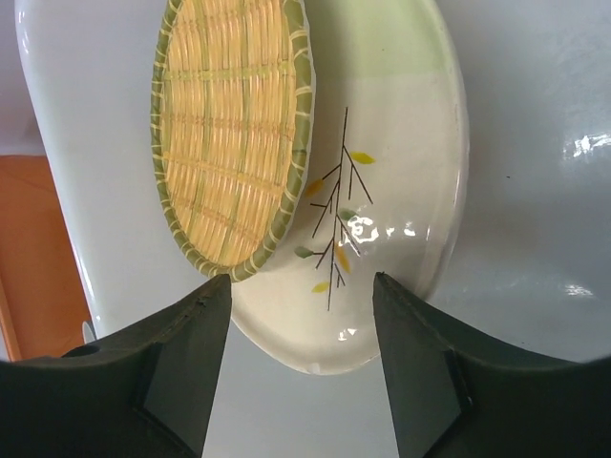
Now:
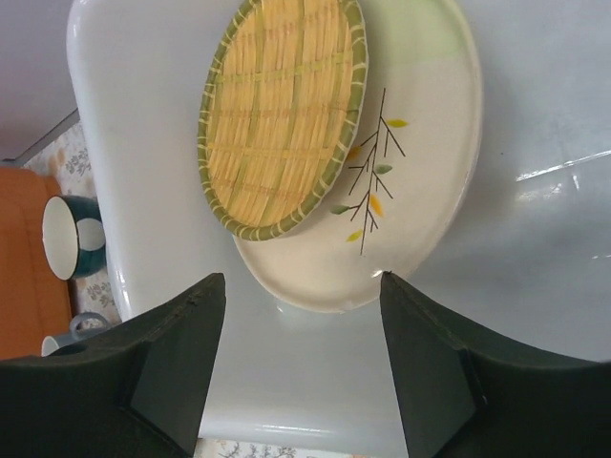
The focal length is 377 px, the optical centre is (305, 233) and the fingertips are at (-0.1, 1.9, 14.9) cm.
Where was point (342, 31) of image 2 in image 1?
[284, 31]
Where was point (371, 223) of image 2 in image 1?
[338, 277]
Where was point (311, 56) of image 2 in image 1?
[257, 58]
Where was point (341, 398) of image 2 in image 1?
out of view
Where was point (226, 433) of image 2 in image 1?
out of view
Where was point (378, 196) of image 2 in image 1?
[343, 246]
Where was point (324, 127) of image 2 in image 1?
[275, 155]
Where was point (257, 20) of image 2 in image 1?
[196, 3]
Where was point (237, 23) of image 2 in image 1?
[174, 6]
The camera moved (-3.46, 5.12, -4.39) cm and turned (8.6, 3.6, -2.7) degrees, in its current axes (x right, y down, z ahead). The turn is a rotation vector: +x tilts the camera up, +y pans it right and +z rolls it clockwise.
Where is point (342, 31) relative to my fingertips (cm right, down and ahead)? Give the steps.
In image 1: (284, 31)
Lens distortion: small
Corrected for the turn = (284, 31) rotated by (-8.6, -3.6, 2.7) degrees = (270, 97)
Shift in x = 270 − 342 = -72 px
Pixels from centre = 270 − 305 = -35 px
Depth = (focal length × move right − pixels from centre × move ahead) / shift = (377 × (-3.46) − (-35) × (-4.39)) / (-72) = (-1304.42 − 153.65) / (-72) = -1458.07 / (-72) = 20.3 cm
Right of the camera = (x − centre x) × depth / focal length = (342 − 305) × 20.3 / 377 = 2.0 cm
Down from the camera = (y − centre y) × depth / focal length = (31 − 233) × 20.3 / 377 = -10.9 cm
Offset = (right, down, depth) − fingertips = (2.0, -10.9, 20.3) − (-0.1, 1.9, 14.9) = (2.1, -12.8, 5.4) cm
Would closing now pinch that exact spot? no
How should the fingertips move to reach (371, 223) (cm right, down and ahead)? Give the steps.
In image 1: (338, 277)
Lens distortion: small
Corrected for the turn = (338, 277) rotated by (-8.6, -3.6, 2.7) degrees = (311, 337)
Shift in y = 337 − 223 = 114 px
Pixels from centre = 337 − 233 = 104 px
Depth = (focal length × move down − pixels from centre × move ahead) / shift = (377 × 5.12 − 104 × (-4.39)) / 114 = (1930.24 − (-456.56)) / 114 = 2386.8 / 114 = 20.9 cm
Right of the camera = (x − centre x) × depth / focal length = (371 − 305) × 20.9 / 377 = 3.7 cm
Down from the camera = (y − centre y) × depth / focal length = (223 − 233) × 20.9 / 377 = -0.6 cm
Offset = (right, down, depth) − fingertips = (3.7, -0.6, 20.9) − (-0.1, 1.9, 14.9) = (3.8, -2.5, 6.0) cm
Would closing now pinch that exact spot? no
